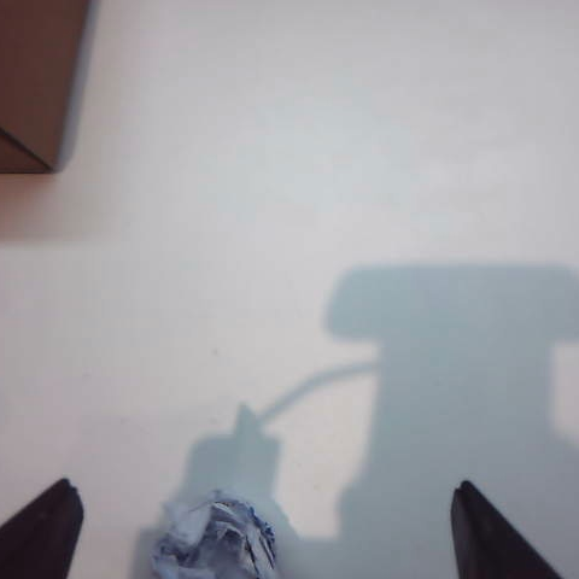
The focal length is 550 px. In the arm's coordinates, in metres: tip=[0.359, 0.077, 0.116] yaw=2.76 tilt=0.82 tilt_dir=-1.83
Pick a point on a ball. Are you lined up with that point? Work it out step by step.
Ball: pixel (218, 536)
Spot straight below the gripper: (330, 469)
Offset right in the image ≈ -0.028 m
Offset up in the image ≈ -0.018 m
Image right, in the arm's axes = (cos(yaw), sin(yaw)) = (cos(2.76), sin(2.76)) = (-0.928, 0.372)
Image up, in the arm's axes = (-sin(yaw), cos(yaw)) = (-0.372, -0.928)
Move = offset right × image right + offset up × image up = -0.028 × (-0.928, 0.372) + (-0.018) × (-0.372, -0.928) = (0.033, 0.006) m
Target = tip + move = (0.359, 0.077) + (0.033, 0.006) = (0.392, 0.083) m
Length of the move = √(0.033² + 0.006²) = 0.034 m
Lined up (within 0.02 m)? 0.034 ≥ 0.02, so no
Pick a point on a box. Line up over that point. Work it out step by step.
Box: pixel (0, 85)
Spot straight below the gripper: (330, 469)
Offset right in the image ≈ -0.107 m
Offset up in the image ≈ 0.121 m
Image right, in the arm's axes = (cos(yaw), sin(yaw)) = (cos(2.76), sin(2.76)) = (-0.928, 0.372)
Image up, in the arm's axes = (-sin(yaw), cos(yaw)) = (-0.372, -0.928)
Move = offset right × image right + offset up × image up = -0.107 × (-0.928, 0.372) + 0.121 × (-0.372, -0.928) = (0.054, -0.152) m
Target = tip + move = (0.359, 0.077) + (0.054, -0.152) = (0.413, -0.075) m
Length of the move = √(0.054² + (-0.152)²) = 0.161 m
Lined up before moving (within 0.02 m)? 0.161 ≥ 0.02, so no
